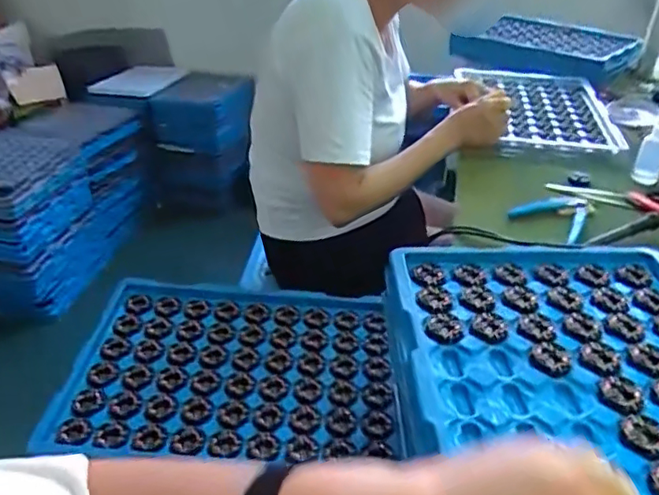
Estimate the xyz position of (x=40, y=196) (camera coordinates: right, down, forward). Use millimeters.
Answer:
(-824, -145, 1664)

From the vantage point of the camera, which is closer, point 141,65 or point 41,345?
point 41,345

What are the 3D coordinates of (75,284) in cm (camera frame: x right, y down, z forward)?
(-81.4, 12.0, 186.7)

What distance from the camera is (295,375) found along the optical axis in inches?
26.06

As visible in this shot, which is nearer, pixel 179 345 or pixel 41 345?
pixel 179 345

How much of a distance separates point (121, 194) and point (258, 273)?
1119mm

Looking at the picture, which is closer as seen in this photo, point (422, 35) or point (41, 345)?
point (422, 35)

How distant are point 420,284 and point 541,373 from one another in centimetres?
13.6

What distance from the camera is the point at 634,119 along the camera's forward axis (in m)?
1.058

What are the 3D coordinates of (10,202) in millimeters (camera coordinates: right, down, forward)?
(-907, -129, 1660)

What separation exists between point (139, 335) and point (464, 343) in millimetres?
406

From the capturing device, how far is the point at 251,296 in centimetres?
76.0

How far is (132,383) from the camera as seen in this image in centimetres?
64.2

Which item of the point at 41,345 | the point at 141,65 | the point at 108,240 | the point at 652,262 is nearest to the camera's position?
the point at 652,262

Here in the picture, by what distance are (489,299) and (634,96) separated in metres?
0.847

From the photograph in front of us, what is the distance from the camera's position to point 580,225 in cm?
75.8

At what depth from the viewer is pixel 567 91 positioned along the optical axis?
115.6 centimetres

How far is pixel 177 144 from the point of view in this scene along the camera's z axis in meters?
2.255

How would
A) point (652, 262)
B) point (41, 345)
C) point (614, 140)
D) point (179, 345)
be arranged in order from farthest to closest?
point (41, 345) → point (614, 140) → point (179, 345) → point (652, 262)

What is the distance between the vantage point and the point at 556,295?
53.5cm

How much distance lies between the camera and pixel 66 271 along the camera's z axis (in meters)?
1.817

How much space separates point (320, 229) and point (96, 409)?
18.77 inches

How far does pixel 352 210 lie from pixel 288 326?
27.1cm
